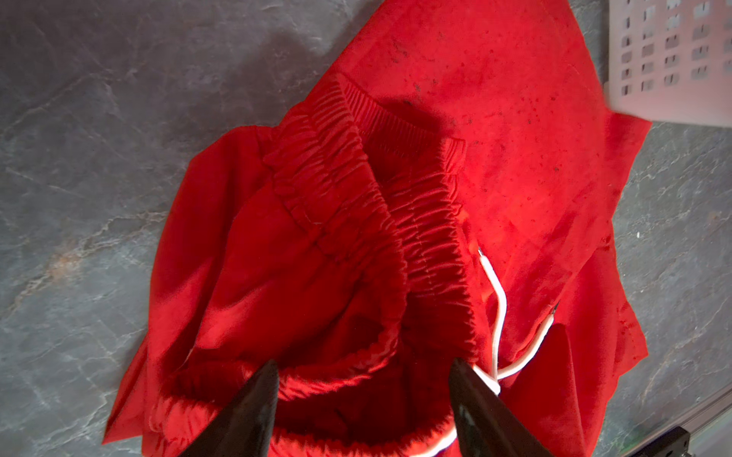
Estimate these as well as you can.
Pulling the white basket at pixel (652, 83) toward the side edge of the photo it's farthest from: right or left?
Left.
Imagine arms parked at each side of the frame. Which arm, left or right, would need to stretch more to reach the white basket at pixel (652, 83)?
Left.
